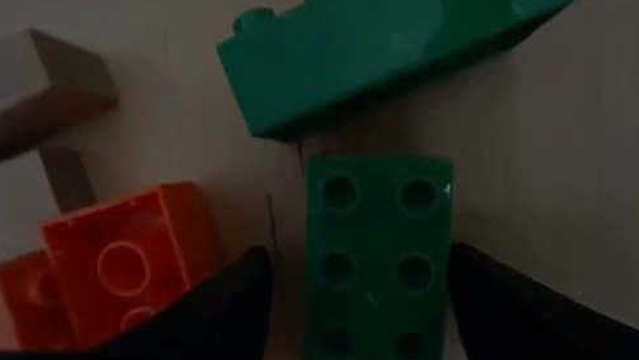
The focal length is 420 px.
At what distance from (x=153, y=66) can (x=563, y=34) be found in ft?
0.333

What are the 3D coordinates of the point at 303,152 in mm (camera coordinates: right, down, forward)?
(-4, -7, 107)

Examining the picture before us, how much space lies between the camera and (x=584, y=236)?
3.93 inches

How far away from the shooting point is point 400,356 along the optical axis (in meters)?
0.086

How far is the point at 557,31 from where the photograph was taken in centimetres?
9.8

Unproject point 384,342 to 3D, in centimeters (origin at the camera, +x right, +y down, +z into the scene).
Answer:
(1.4, 3.4, 8.6)

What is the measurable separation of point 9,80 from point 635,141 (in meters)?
0.144

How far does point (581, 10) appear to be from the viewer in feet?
0.318

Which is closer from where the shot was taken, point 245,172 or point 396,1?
point 396,1

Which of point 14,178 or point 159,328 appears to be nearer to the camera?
point 159,328

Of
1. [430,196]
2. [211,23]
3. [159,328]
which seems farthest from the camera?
[211,23]

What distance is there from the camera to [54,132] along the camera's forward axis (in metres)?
0.114

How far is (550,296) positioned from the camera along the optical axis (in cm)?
7.4

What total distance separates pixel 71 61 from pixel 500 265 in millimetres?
111

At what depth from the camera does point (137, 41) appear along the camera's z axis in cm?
11.0

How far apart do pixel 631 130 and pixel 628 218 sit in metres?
0.021

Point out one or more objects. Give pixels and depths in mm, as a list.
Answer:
- green eight-stud brick (378,285): 86 mm
- tan wooden block (4,90): 94 mm
- orange brick (126,271): 94 mm

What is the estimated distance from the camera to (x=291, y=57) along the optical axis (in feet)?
0.242
